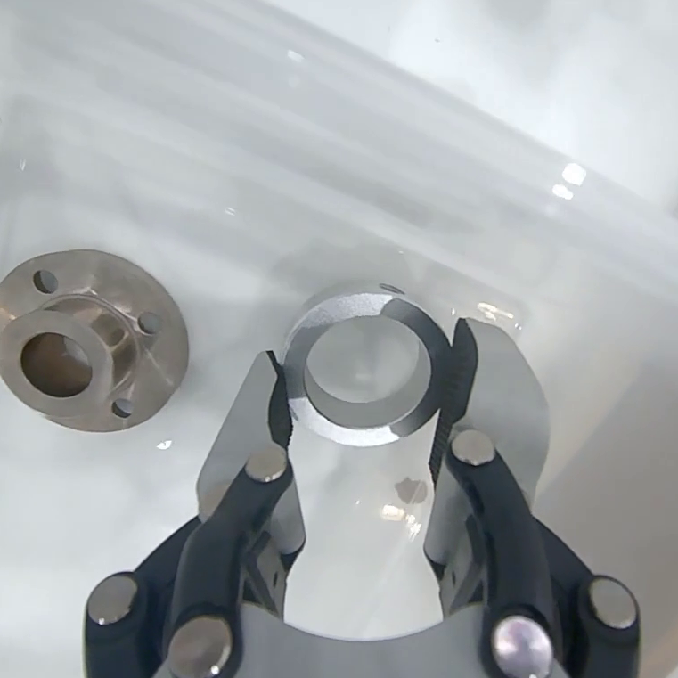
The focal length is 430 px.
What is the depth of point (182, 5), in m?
0.11
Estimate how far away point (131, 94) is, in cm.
11.2
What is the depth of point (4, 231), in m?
0.12
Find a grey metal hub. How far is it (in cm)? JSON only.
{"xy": [86, 338], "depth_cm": 11.8}
